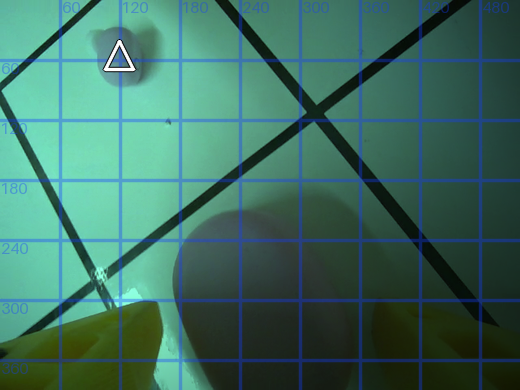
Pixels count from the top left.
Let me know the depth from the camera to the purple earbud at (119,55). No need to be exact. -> 119 millimetres
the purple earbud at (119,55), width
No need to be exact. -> 17 millimetres
